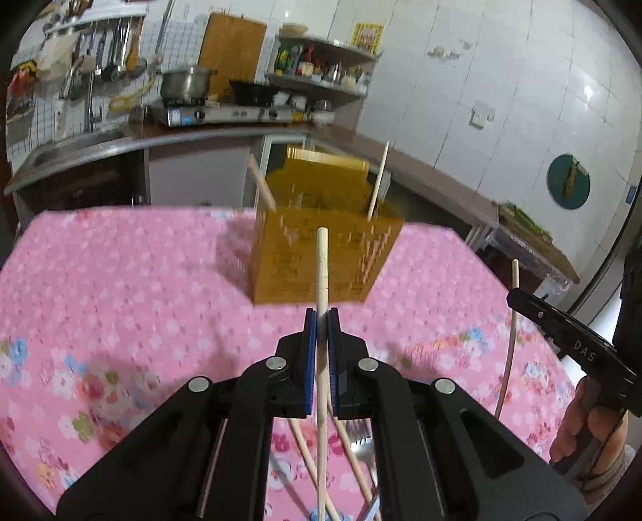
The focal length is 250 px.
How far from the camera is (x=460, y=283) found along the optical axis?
0.442m

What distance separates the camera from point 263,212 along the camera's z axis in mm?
225

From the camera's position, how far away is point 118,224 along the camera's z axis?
30.5 cm

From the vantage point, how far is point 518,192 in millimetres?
1144

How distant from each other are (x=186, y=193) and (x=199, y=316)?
972 millimetres

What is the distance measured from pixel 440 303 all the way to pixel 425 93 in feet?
5.091

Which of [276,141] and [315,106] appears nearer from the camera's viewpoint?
[276,141]

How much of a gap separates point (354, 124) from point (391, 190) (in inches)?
34.27

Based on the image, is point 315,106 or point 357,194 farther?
point 315,106

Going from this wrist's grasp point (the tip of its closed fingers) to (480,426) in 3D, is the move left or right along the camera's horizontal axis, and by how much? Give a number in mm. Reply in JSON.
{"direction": "right", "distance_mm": 46}

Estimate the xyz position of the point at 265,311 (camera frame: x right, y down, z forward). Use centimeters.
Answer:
(-6.3, 6.4, 27.7)

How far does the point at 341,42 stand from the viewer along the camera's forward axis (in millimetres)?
1190

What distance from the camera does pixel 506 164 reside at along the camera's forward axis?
1138 mm

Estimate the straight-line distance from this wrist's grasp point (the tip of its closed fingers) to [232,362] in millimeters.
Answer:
138

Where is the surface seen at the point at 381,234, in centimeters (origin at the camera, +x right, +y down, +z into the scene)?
(6.7, -2.4, 26.6)

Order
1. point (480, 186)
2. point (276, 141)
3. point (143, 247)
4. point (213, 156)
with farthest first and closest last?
1. point (480, 186)
2. point (276, 141)
3. point (213, 156)
4. point (143, 247)

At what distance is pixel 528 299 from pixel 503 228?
3.419 feet

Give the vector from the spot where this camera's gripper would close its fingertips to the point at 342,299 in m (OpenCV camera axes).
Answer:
(0.028, 0.022, 0.186)

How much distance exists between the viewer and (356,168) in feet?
0.946

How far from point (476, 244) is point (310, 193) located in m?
0.956

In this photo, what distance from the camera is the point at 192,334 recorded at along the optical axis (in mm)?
222

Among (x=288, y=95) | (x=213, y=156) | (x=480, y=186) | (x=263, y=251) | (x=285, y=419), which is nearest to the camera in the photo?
(x=285, y=419)

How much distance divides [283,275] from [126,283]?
0.201 m

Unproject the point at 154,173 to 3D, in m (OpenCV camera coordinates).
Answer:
(-0.674, -0.333, 0.802)

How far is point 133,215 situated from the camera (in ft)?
1.090

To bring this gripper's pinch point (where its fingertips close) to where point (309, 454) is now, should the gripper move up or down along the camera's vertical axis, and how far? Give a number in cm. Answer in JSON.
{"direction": "down", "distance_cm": 13.6}

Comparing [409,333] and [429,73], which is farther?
[429,73]
